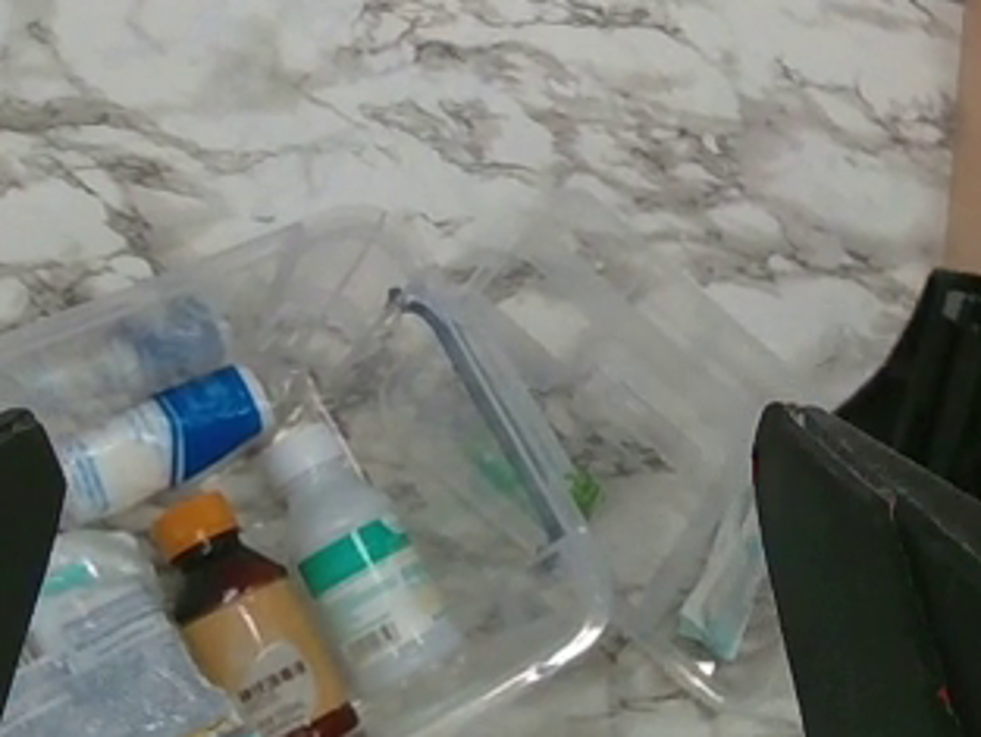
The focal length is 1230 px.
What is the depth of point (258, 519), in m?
0.484
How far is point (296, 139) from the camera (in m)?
0.563
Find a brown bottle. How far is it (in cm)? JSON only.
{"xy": [239, 609], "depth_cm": 42.4}
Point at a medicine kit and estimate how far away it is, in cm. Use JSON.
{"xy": [252, 450], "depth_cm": 49.5}
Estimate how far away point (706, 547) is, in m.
0.551
